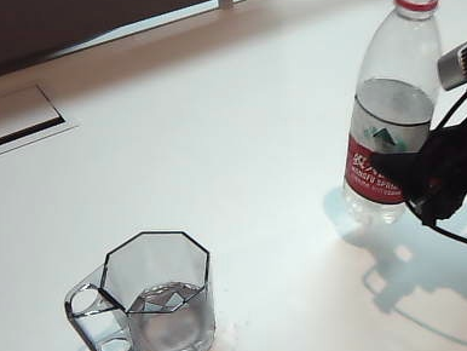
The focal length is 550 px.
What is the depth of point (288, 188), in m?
0.616
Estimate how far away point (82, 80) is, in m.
0.725
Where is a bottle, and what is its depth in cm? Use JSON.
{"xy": [398, 86], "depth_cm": 42.9}
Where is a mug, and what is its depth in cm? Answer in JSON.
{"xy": [169, 331], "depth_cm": 41.1}
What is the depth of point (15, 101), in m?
0.689
